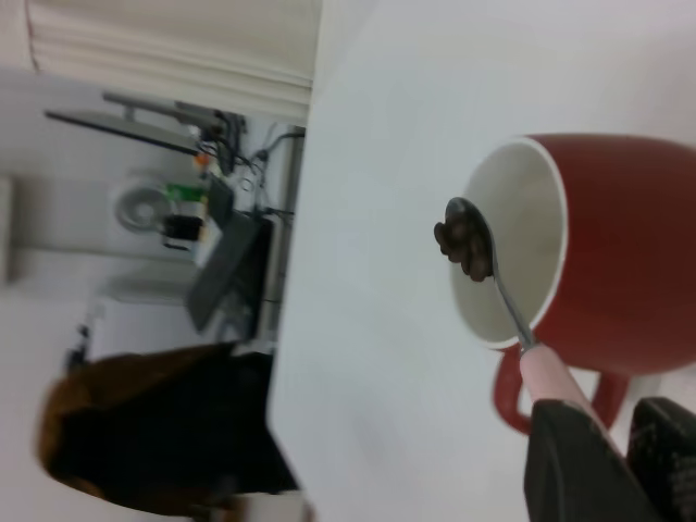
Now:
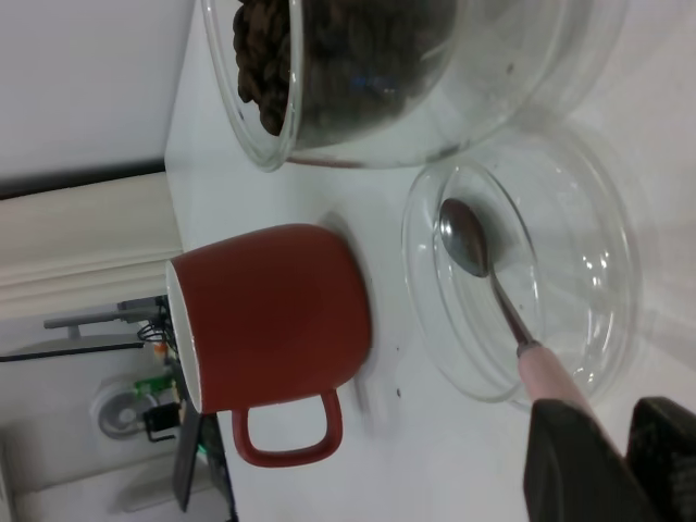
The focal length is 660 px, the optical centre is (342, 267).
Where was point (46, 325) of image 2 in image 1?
[104, 96]
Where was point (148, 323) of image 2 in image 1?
[199, 131]
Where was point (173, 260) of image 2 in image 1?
[540, 140]
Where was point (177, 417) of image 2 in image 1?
[198, 233]
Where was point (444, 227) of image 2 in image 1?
out of view
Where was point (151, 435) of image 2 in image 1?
[167, 240]
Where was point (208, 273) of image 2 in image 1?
[601, 181]
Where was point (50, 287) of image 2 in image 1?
[165, 68]
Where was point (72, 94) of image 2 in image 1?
out of view
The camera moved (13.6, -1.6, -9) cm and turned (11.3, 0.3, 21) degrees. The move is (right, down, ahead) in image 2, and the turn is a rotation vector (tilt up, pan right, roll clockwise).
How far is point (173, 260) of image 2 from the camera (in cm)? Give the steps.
Same point in image 1: (540, 140)
Lens distortion: small
With the camera's turn undone = (540, 140) rotated by (-11.3, -0.3, -21) degrees = (497, 209)
Disparity in x = 497 − 173 = 324 px
Pixels from centre = 497 − 342 = 155 px
Depth = (focal length × move right − pixels from centre × move ahead) ÷ disparity = (660 × 13.6 − 155 × (-9)) ÷ 324 = (8976 − (-1395)) ÷ 324 = 10371 ÷ 324 = 32.0 cm
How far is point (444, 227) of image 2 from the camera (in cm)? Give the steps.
Same point in image 1: out of view, so can't triangulate
Estimated depth ≈ 22.4 cm
